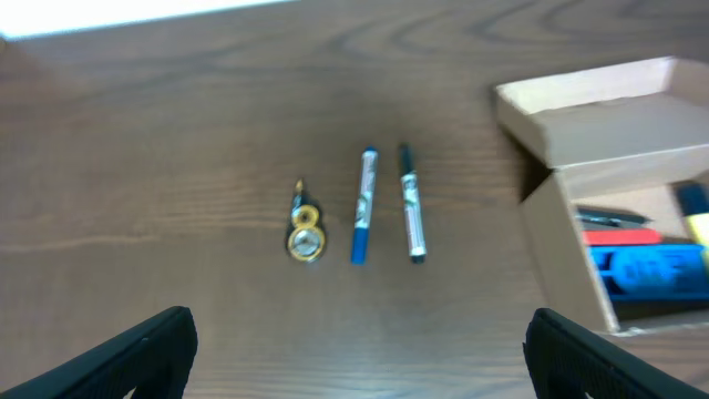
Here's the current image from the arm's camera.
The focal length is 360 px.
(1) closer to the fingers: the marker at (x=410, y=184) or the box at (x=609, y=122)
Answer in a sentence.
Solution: The marker — that one's closer.
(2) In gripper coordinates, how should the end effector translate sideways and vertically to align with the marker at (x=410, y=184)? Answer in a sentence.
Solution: It's 6.0 cm right and 9.1 cm down in the gripper's frame.
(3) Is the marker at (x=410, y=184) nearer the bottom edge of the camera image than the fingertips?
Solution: No.
